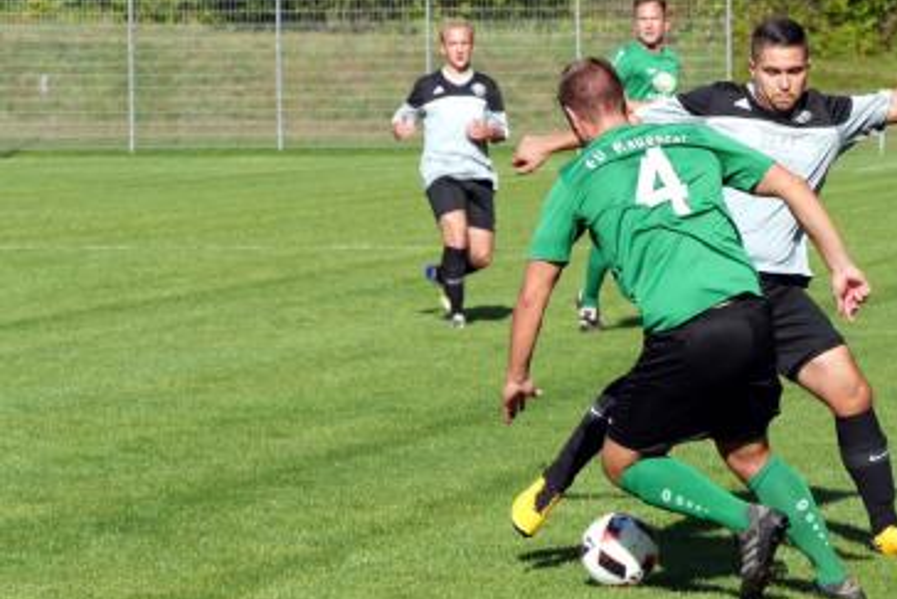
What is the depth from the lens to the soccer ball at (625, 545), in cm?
1407.3
